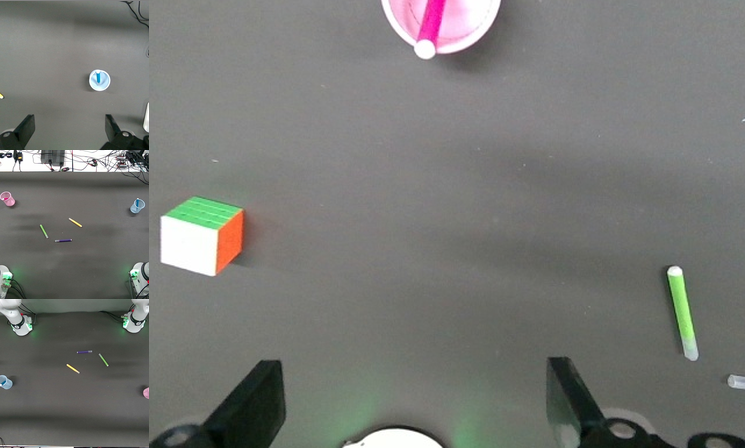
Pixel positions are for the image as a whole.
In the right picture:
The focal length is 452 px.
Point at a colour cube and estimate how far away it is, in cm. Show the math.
Position in the image: (201, 236)
Edges: (192, 272), (209, 200)
Size in the image = √((209 - 192)² + (272 - 200)²) = 74 px
Physical size ≈ 8.2 cm
Distance from the camera = focal length × physical size / size in the image = 452 × 8.2 / 74 = 50.1 cm
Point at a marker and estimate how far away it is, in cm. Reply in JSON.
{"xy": [433, 6], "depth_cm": 33.5}
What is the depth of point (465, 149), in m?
0.475
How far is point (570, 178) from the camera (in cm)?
47.8
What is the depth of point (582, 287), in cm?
53.0
